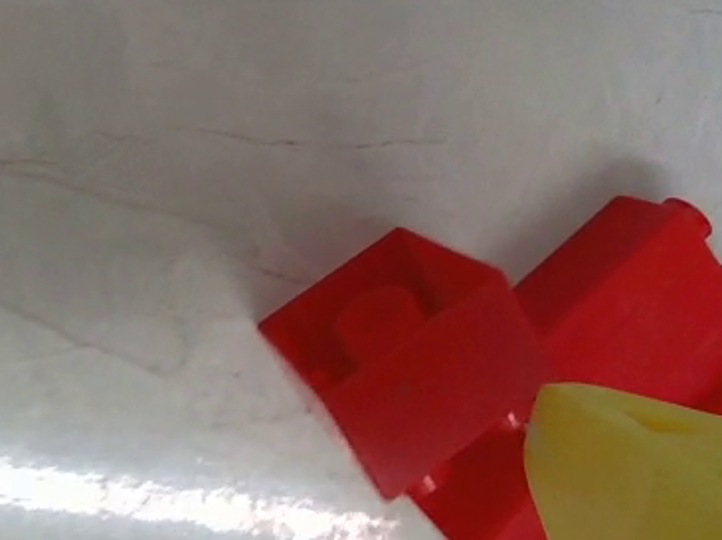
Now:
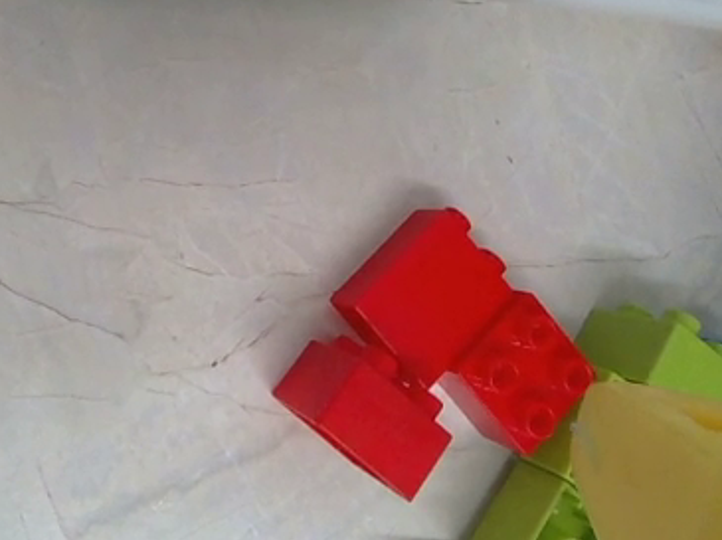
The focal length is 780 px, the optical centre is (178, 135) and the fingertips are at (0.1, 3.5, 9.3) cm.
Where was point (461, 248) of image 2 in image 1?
[691, 263]
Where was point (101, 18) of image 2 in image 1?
out of view
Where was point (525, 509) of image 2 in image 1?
out of view
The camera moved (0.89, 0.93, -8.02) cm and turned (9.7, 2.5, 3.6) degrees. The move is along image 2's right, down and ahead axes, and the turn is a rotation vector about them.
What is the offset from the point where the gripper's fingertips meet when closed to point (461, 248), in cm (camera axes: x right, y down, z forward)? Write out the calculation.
Match in image 1: (691, 263)
Lens distortion: small
Without the rotation = (691, 263) rotated by (-9.7, -2.5, -3.6) degrees = (674, 366)
Disparity in x = 674 - 461 = 213 px
Pixels from centre = 674 - 178 = 496 px
Depth = (focal length × move right - pixels from centre × move ahead) / disparity = (780 × 0.89 - 496 × (-8.02)) / 213 = (694.2 - (-3977.92)) / 213 = 4672.12 / 213 = 21.9 cm
Right of the camera = (x - centre x) × depth / focal length = (461 - 178) × 21.9 / 780 = 7.9 cm
Down from the camera = (y - centre y) × depth / focal length = (248 - 135) × 21.9 / 780 = 3.2 cm
Offset = (right, down, depth) - fingertips = (7.9, 3.2, 21.9) - (0.1, 3.5, 9.3) = (7.8, -0.3, 12.6) cm
Between the fingers? no
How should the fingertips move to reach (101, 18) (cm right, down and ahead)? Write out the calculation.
Match in image 1: out of view, so can't triangulate
Depth by eye ≈ 21.0 cm
Right of the camera = (x - centre x) × depth / focal length = (101 - 178) × 21.0 / 780 = -2.1 cm
Down from the camera = (y - centre y) × depth / focal length = (18 - 135) × 21.0 / 780 = -3.1 cm
Offset = (right, down, depth) - fingertips = (-2.1, -3.1, 21.0) - (0.1, 3.5, 9.3) = (-2.2, -6.6, 11.7) cm
Between the fingers? no
